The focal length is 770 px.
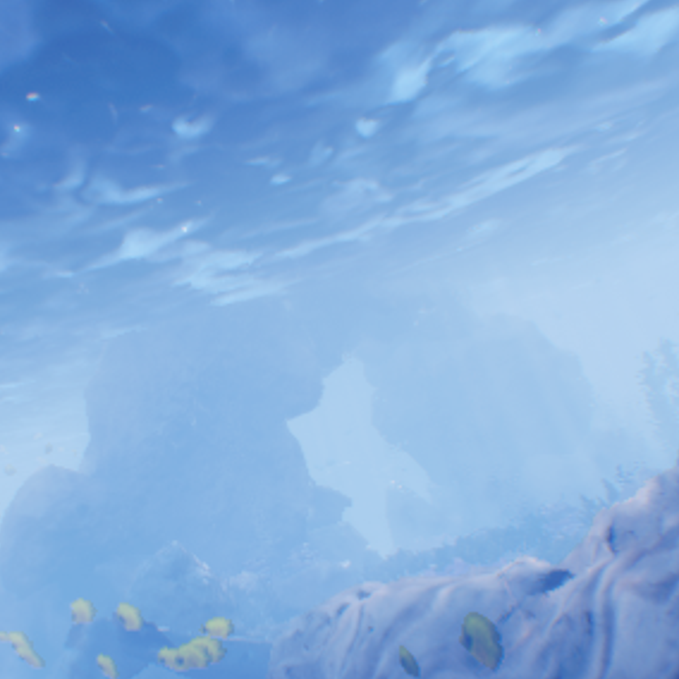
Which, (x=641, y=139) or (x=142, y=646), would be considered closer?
(x=142, y=646)

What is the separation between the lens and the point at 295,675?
11645 mm

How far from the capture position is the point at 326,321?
33.4 m

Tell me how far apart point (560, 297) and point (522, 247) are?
34115mm

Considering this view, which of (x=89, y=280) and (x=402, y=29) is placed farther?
(x=89, y=280)

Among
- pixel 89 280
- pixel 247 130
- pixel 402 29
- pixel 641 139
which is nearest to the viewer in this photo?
pixel 402 29

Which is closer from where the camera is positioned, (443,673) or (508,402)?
(443,673)

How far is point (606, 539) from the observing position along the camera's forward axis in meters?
9.04

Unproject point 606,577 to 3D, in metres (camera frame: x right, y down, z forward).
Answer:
(2.75, 2.56, 8.32)

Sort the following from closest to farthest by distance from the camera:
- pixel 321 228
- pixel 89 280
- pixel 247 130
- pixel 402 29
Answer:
pixel 402 29 → pixel 247 130 → pixel 89 280 → pixel 321 228

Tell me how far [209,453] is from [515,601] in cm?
1998

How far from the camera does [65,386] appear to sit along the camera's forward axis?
115 ft

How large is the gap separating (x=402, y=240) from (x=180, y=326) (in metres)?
8.62

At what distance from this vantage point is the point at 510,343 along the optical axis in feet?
132

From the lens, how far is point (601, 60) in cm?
1844

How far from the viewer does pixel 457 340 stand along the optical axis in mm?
40661

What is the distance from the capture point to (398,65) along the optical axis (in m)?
14.9

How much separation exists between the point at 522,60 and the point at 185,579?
579 inches

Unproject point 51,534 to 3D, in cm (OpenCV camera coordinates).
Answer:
(-944, 640, 2330)

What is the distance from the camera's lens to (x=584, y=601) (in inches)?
329

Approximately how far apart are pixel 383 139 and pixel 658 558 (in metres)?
12.4

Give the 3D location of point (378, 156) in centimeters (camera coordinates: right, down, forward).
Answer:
(75, -412, 1924)

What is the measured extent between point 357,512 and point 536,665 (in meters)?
52.1
